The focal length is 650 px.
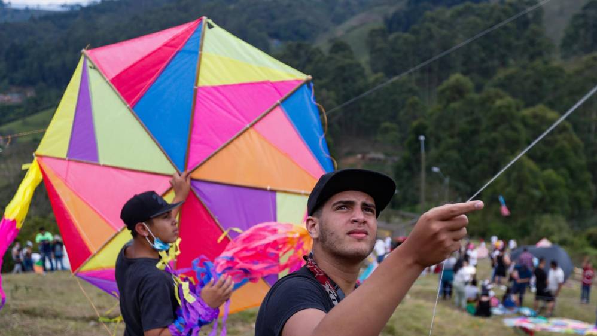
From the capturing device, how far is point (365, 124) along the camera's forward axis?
7925cm

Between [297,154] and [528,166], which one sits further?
[528,166]

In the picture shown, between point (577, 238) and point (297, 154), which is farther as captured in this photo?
point (577, 238)

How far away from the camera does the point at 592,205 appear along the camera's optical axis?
179 feet

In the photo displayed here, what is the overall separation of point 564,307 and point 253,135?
11.8 metres

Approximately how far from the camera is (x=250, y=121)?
5.90 meters

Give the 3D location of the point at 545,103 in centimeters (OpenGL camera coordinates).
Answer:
(2623, 688, -6894)

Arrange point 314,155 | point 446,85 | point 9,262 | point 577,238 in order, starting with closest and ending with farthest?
point 314,155
point 9,262
point 577,238
point 446,85

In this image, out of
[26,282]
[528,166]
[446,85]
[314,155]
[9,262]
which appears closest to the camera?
[314,155]

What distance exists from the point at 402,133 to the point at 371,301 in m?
72.5

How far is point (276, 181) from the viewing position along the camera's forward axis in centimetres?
583

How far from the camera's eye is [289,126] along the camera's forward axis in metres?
6.13

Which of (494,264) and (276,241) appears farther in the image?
(494,264)

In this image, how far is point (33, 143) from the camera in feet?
51.8

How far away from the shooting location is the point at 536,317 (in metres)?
13.1

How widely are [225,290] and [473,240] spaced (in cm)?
3903

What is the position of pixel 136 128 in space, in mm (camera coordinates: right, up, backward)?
(-1425, 345, -5727)

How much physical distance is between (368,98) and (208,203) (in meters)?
73.2

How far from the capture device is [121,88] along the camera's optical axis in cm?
586

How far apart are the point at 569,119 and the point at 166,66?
63.8 m

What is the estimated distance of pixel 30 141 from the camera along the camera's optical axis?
1867cm

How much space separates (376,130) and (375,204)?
76841 millimetres

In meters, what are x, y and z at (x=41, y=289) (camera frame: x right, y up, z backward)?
(-3.83, -1.82, -9.70)
